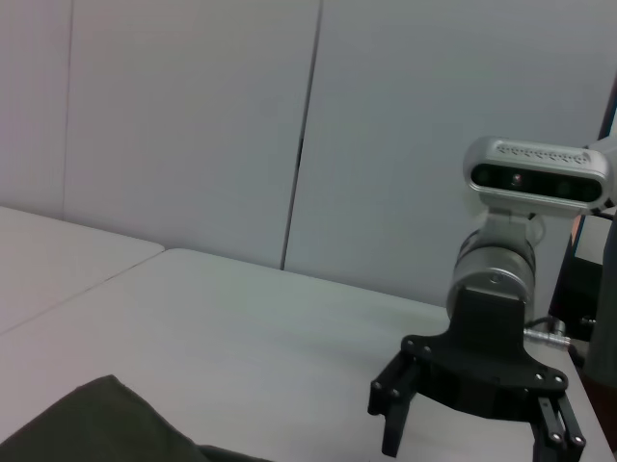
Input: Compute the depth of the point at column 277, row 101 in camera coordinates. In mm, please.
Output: Its depth is about 840 mm.
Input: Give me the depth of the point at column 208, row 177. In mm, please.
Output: Roughly 891 mm.
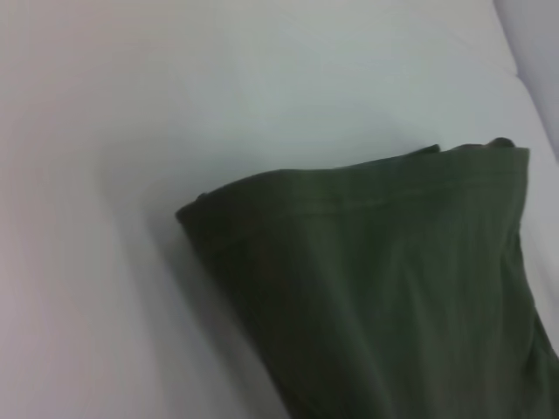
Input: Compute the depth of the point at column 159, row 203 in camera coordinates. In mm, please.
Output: Its depth is about 192 mm.
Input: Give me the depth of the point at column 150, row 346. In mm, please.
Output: Roughly 170 mm.
